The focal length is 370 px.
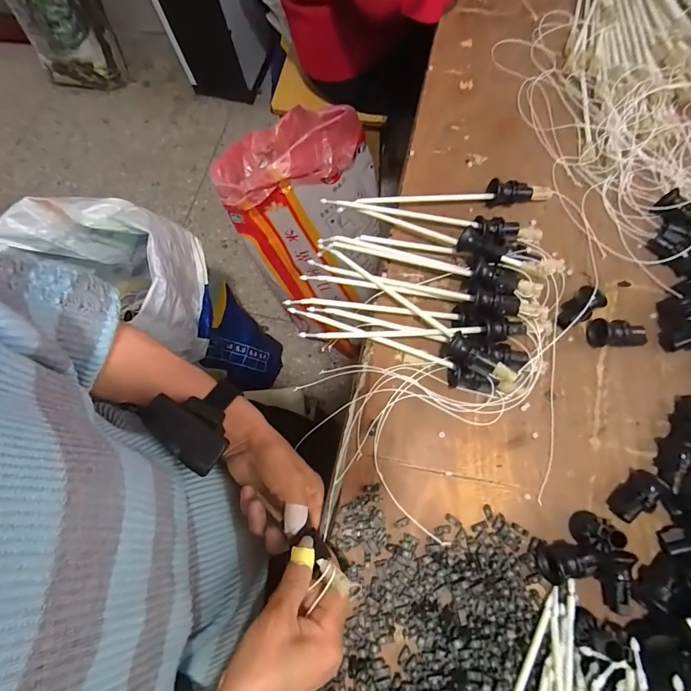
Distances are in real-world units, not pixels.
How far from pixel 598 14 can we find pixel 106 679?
2.702ft

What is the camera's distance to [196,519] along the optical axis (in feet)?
1.040

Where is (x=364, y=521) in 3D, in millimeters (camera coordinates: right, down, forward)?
(18, 163, 347)

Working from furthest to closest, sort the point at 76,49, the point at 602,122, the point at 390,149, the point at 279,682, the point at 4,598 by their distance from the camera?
1. the point at 76,49
2. the point at 390,149
3. the point at 602,122
4. the point at 279,682
5. the point at 4,598

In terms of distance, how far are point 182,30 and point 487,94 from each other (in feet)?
4.155

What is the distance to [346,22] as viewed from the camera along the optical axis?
1.761 ft

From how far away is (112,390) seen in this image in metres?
0.325

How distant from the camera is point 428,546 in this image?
0.339 meters

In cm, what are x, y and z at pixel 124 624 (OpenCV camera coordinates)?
(-11.9, 15.0, 20.1)

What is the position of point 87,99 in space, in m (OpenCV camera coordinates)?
(-0.981, -0.936, 1.419)

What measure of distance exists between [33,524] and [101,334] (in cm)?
16.9

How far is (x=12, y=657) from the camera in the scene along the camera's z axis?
15.1 centimetres

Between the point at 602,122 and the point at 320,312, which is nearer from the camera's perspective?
the point at 320,312

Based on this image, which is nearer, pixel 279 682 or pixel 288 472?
pixel 279 682

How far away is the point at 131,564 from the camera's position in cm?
21.1

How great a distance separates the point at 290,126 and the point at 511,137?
0.467 meters

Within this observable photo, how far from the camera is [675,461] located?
0.335 metres

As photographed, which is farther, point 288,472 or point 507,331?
point 507,331

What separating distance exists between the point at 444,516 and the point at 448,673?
0.117 meters

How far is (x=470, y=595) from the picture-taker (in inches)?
12.79

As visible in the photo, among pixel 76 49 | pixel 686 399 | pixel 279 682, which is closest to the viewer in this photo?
pixel 279 682

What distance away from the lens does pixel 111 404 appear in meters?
0.334

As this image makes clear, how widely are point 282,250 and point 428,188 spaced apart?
361 mm
